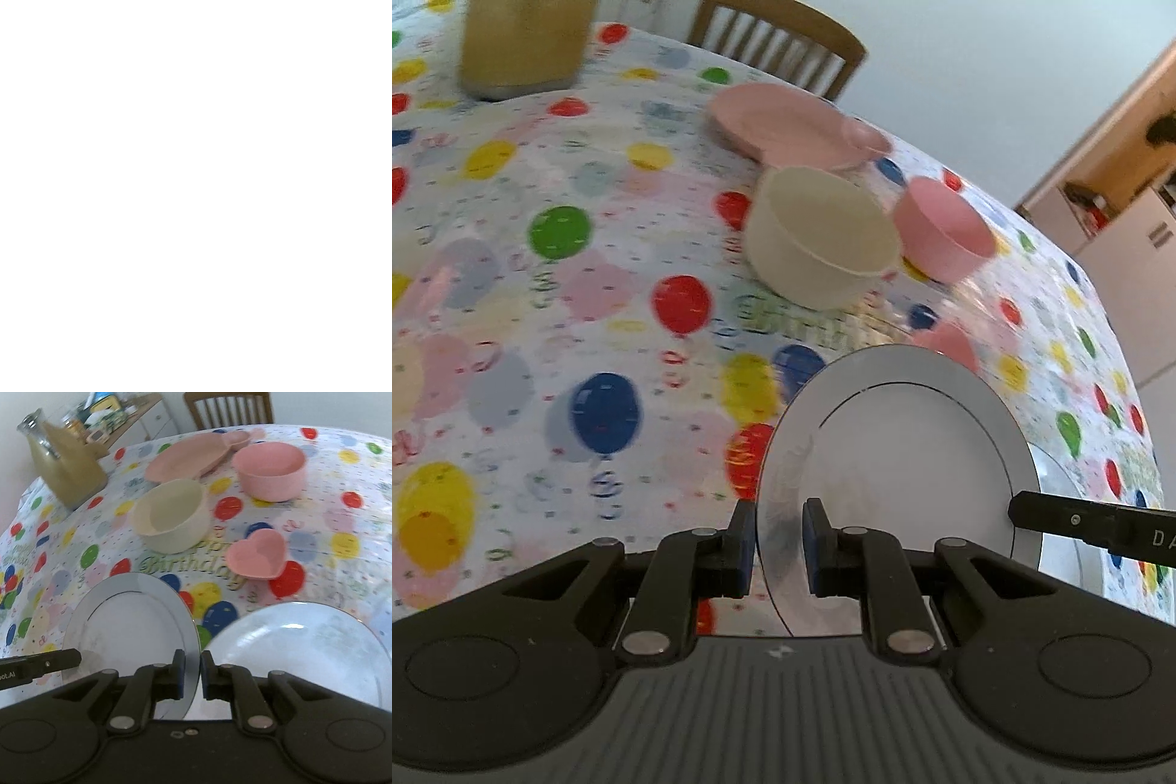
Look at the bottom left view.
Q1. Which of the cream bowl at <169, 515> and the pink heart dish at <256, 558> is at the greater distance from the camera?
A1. The cream bowl sits farther back.

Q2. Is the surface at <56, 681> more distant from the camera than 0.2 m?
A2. Yes

